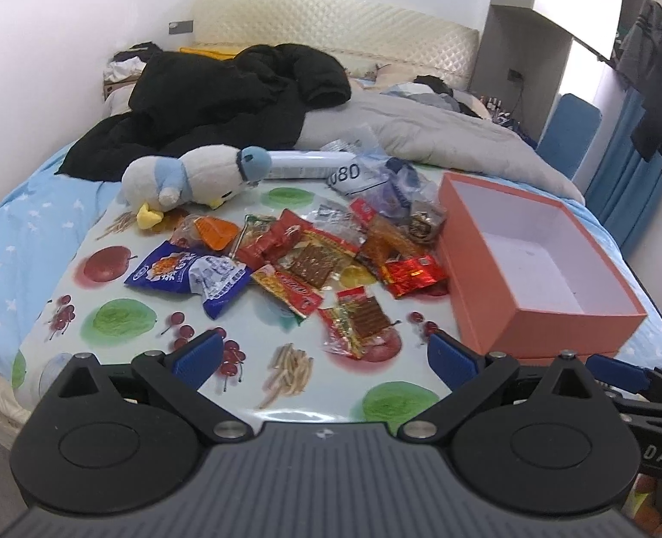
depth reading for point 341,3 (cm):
142
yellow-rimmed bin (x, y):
Not in this picture.
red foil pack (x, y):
415,273
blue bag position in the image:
189,275
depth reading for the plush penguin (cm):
48
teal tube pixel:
Can't see any teal tube.
